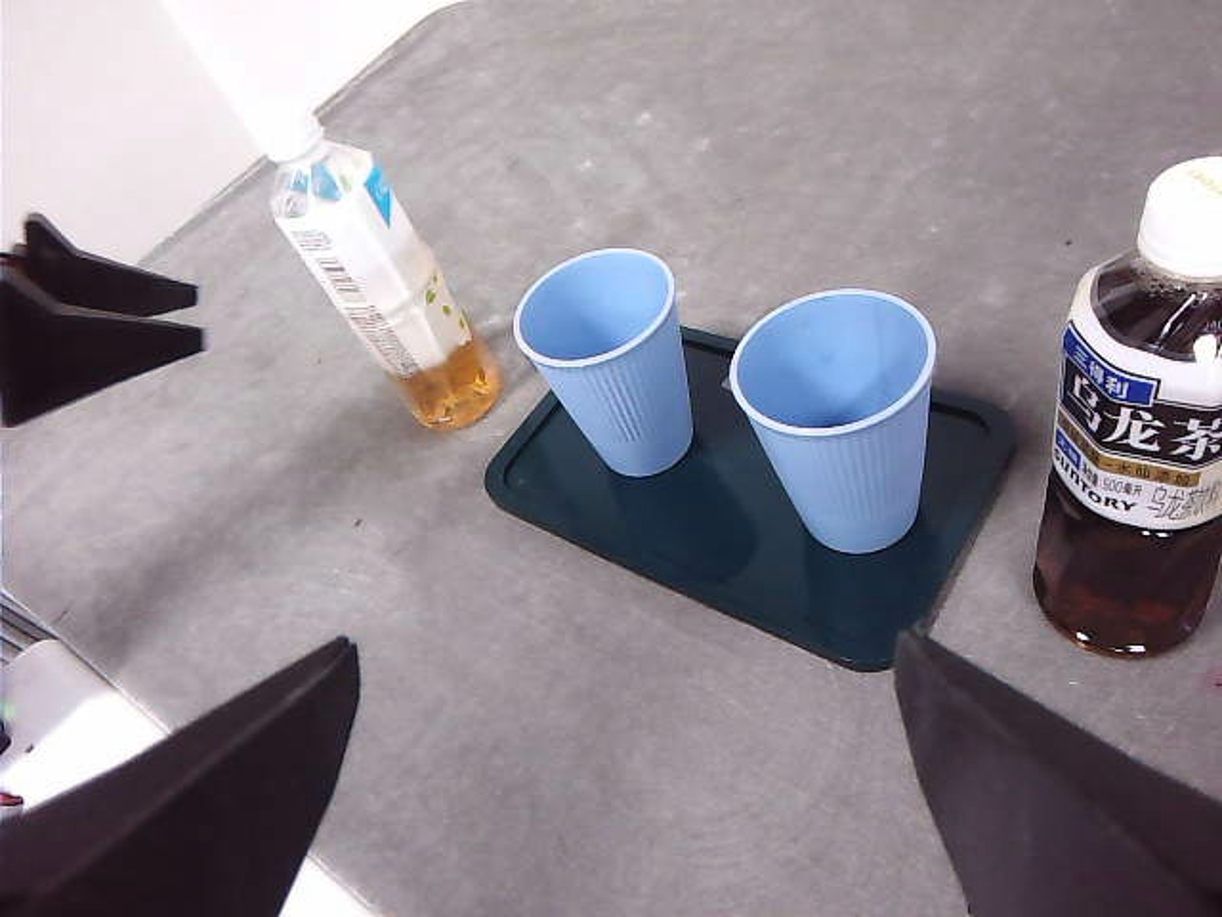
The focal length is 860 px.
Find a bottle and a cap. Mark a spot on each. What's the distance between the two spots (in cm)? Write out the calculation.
Bottle: pixel (1131, 530), depth ≈ 29.4 cm
Cap: pixel (1180, 218), depth ≈ 22.4 cm
Gap across the image ≈ 9.1 cm
Depth gap = 29.4 − 22.4 = 7.0 cm
Straight-line distance = √(gap across the image² + depth gap²) = √(9.1² + 7.0²) = 11.5 cm
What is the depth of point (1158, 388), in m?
0.24
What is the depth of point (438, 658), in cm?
45.5
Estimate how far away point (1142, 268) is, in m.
0.25
